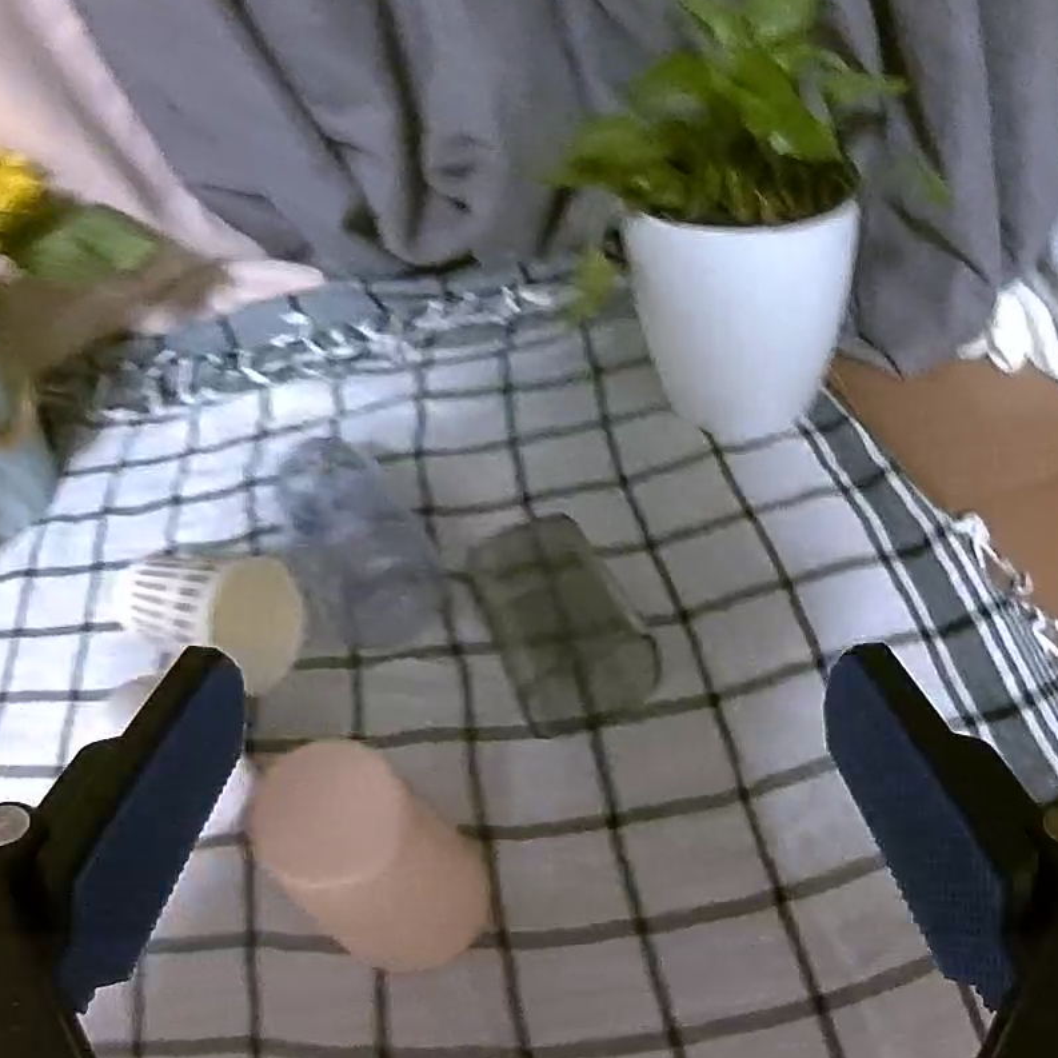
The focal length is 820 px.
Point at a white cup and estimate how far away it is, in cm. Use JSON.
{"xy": [243, 607], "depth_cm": 39.6}
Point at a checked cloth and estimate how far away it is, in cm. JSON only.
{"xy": [703, 1022], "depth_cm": 26.1}
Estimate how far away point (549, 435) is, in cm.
53.9
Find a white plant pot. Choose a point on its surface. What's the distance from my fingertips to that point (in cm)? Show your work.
Where the fingertips would meet: at (539, 657), depth ≈ 12.9 cm
White plant pot: at (739, 306), depth ≈ 43.9 cm
Forward = object depth − fingertip depth = 43.9 − 12.9 = 31.0 cm
Right of the fingertips ≈ 11.2 cm
Down from the fingertips ≈ -10.5 cm
Straight-line distance = √(forward² + right² + down²) = √(31.0² + 11.2² + (-10.5)²) = 34.6 cm
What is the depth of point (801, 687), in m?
0.37
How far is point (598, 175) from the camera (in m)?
0.42
